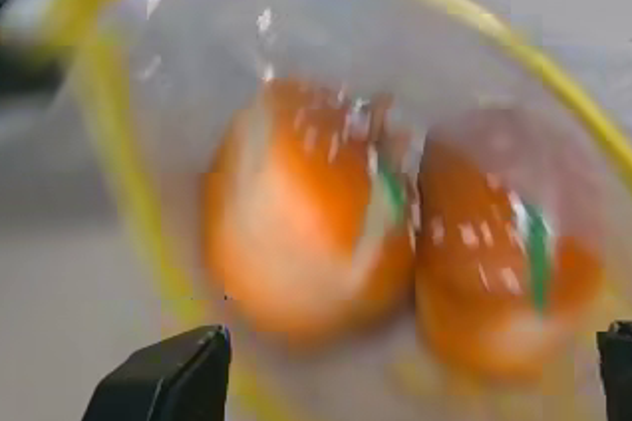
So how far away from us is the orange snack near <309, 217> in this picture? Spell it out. Fifteen centimetres
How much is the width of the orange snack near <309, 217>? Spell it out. Four centimetres
